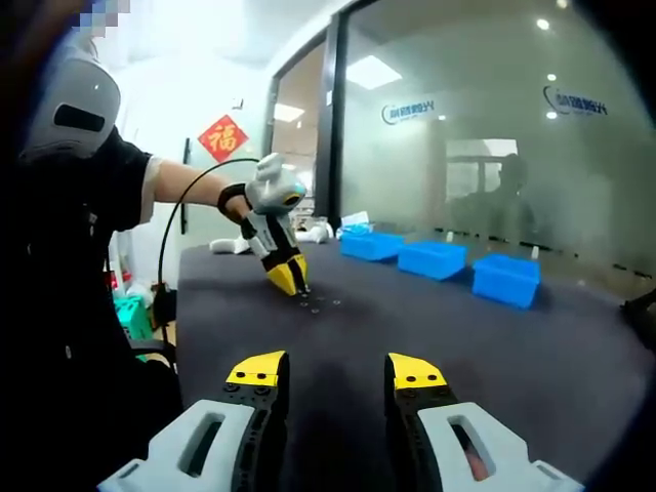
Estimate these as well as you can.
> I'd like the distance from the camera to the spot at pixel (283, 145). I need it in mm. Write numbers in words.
One thousand six hundred four millimetres
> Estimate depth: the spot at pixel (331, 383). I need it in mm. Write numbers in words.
One hundred thirty-seven millimetres
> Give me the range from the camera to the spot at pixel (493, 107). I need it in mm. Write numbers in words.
Four hundred sixteen millimetres
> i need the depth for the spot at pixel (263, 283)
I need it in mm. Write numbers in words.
Three hundred forty-four millimetres
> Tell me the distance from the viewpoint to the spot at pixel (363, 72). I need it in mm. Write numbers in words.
Seven hundred eighty-five millimetres
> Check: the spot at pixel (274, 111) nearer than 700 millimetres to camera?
No
